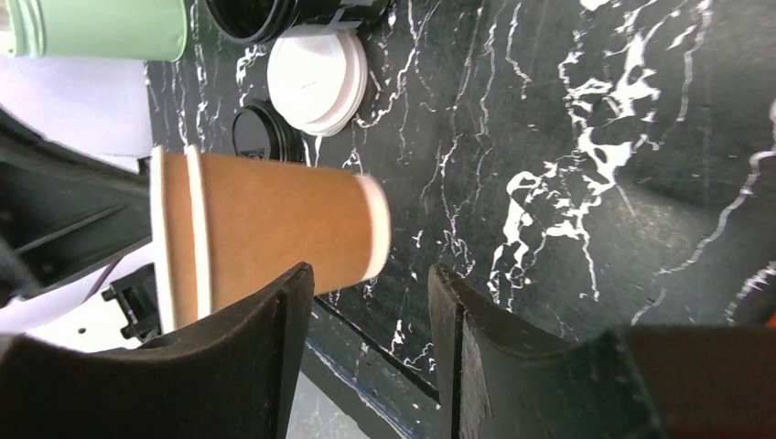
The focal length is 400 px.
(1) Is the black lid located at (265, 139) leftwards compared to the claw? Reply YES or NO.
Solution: YES
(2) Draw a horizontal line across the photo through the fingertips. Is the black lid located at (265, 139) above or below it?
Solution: above
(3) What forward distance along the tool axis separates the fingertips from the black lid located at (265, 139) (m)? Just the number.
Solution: 0.224
